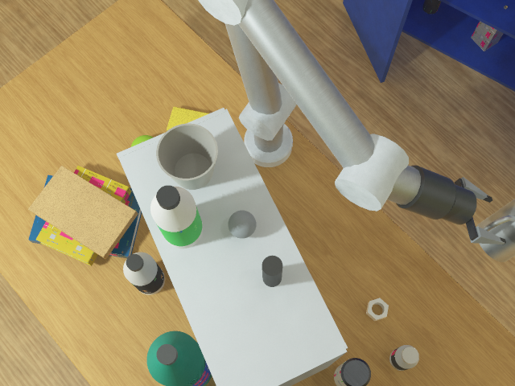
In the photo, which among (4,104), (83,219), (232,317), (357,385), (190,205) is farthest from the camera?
(4,104)

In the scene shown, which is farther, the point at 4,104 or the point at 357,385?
the point at 4,104

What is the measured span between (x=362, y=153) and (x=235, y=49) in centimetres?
27.4

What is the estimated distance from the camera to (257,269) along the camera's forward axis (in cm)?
95.8

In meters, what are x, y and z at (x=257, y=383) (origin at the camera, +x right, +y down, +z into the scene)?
(-0.001, 0.271, 0.904)

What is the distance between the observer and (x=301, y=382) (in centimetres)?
123.2

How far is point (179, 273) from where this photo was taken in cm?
95.8

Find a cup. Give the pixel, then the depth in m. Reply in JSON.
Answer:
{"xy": [187, 155], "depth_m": 1.017}

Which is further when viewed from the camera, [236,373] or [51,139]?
[51,139]

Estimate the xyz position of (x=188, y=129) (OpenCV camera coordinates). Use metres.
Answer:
(-0.104, -0.096, 0.962)

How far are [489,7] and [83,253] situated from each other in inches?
55.86

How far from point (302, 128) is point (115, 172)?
850 mm

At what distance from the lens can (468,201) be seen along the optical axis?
1.01 m

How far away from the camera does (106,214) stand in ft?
4.18

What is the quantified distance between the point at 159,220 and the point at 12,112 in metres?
0.74

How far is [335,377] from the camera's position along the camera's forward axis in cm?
119.3

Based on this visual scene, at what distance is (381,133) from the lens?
206.8 cm

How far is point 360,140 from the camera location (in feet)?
3.05
